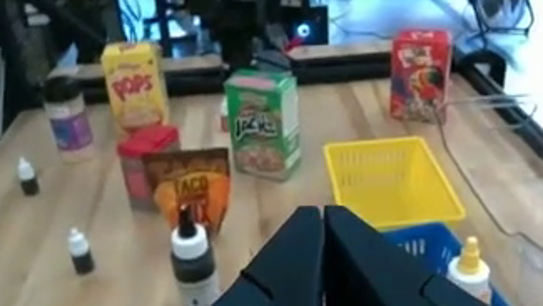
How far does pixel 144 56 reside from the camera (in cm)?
72.7

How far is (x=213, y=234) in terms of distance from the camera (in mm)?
562

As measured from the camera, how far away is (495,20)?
3.137 metres

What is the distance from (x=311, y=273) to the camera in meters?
0.076

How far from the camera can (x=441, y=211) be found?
1.745ft

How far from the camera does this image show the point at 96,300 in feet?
1.658

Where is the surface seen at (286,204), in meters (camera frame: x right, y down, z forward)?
(0.017, 0.058, 0.614)

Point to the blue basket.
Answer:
(415, 246)

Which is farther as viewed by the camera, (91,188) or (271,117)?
(91,188)

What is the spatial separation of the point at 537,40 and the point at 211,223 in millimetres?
3107

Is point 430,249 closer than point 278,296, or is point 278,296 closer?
point 278,296

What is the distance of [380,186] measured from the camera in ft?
2.045

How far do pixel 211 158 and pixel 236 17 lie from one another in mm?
252

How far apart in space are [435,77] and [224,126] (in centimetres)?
29.5

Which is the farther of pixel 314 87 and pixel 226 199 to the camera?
pixel 314 87

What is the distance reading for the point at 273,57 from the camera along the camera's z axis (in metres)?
0.866

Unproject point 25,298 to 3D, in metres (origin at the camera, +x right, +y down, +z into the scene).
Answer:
(-0.229, 0.135, 0.513)

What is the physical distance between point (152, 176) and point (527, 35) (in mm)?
3222
